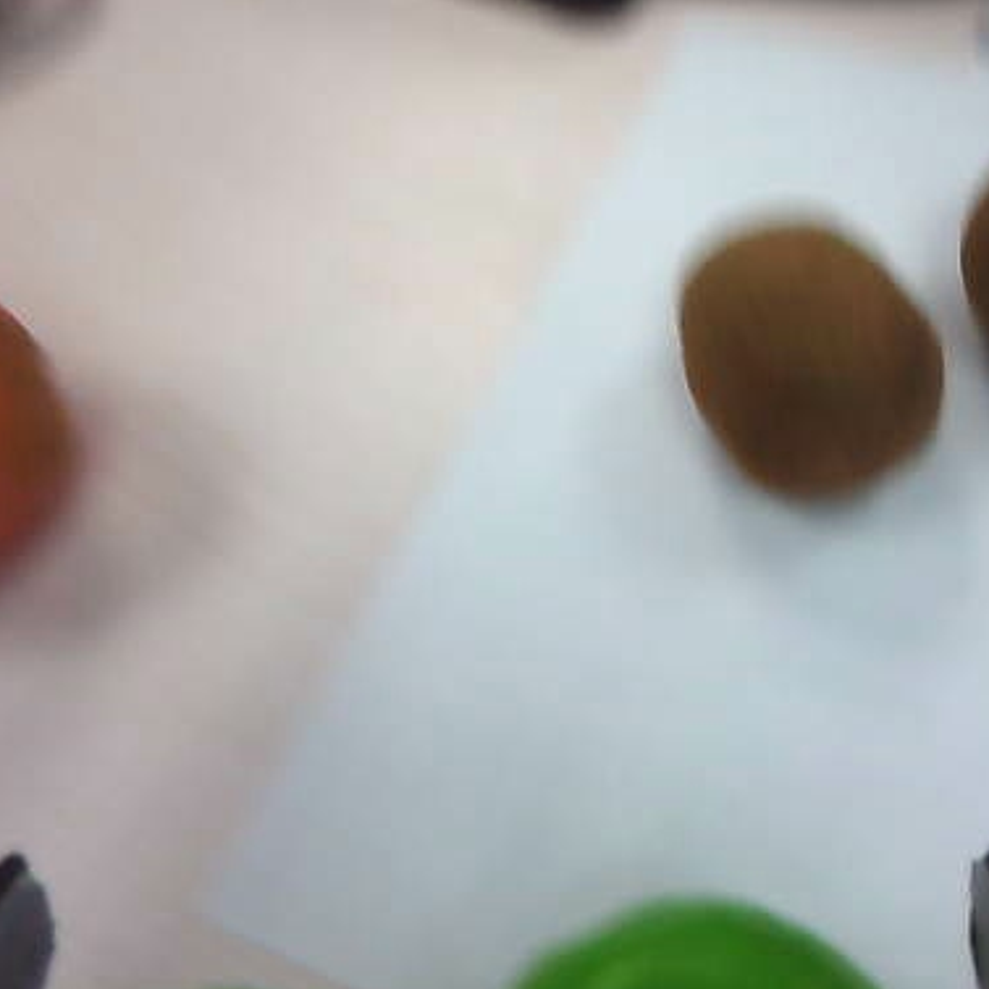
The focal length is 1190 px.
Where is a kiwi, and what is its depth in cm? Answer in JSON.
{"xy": [814, 363], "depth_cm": 26.1}
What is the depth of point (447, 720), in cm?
27.5
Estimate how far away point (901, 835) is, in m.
0.250
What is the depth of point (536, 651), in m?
0.281
